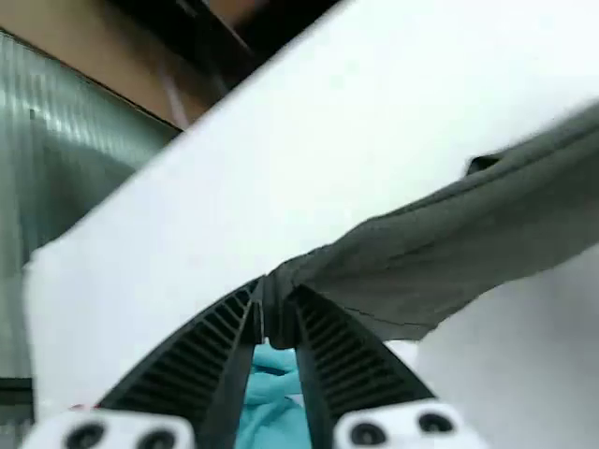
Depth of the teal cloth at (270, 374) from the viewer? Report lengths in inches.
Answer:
approximately 13.9 inches
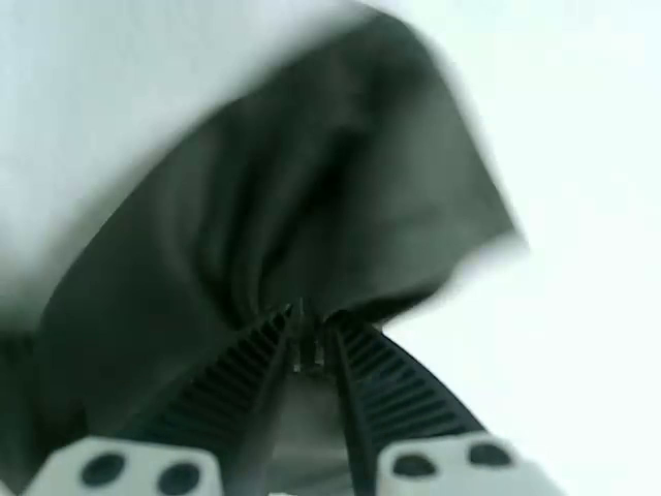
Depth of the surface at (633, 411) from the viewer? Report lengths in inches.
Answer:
approximately 9.3 inches
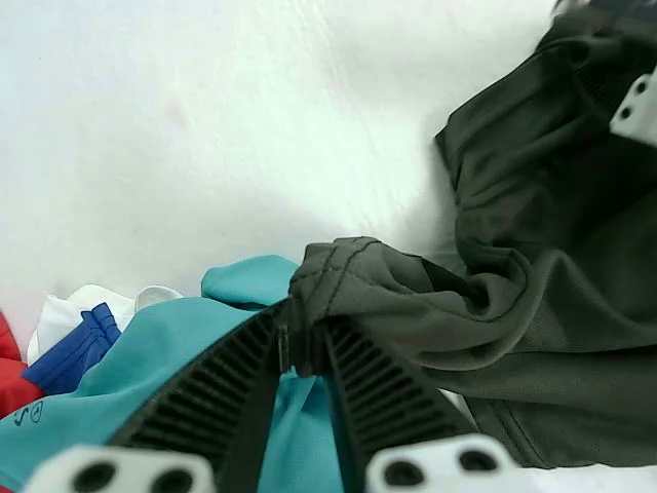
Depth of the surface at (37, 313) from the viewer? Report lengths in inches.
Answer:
approximately 14.1 inches
